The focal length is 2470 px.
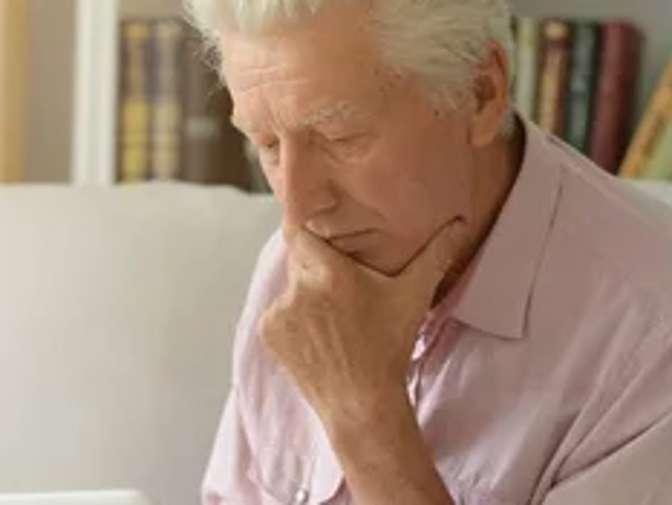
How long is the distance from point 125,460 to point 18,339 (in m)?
0.15

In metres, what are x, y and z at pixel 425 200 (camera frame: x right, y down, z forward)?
(0.06, -0.04, 1.73)

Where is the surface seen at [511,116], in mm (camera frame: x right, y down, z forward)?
(129, -100, 1830)

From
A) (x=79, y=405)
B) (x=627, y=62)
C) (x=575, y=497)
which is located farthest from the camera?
(x=627, y=62)

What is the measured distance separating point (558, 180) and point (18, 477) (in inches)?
25.7

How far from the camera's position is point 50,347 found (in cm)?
222

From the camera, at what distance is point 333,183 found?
1.72m

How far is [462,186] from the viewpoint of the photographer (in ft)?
5.78

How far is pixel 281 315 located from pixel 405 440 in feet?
0.44

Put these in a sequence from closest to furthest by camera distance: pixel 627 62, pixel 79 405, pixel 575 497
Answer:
pixel 575 497
pixel 79 405
pixel 627 62

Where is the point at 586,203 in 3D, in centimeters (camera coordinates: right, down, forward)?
(18, -3, 178)

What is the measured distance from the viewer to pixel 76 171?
2.94 metres

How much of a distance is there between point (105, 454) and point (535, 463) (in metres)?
0.58

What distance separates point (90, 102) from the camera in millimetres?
2934

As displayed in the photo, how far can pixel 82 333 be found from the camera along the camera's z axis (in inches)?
87.5

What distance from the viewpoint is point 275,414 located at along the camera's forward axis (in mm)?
1898

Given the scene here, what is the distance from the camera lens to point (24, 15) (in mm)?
3092

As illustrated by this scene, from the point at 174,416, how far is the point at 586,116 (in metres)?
0.88

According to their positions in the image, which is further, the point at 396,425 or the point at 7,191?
the point at 7,191

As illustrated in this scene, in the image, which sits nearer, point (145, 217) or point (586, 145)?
point (145, 217)

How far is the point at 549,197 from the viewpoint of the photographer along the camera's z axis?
177 centimetres

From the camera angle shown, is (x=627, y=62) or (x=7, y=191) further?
(x=627, y=62)

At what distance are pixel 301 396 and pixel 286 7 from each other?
326 mm
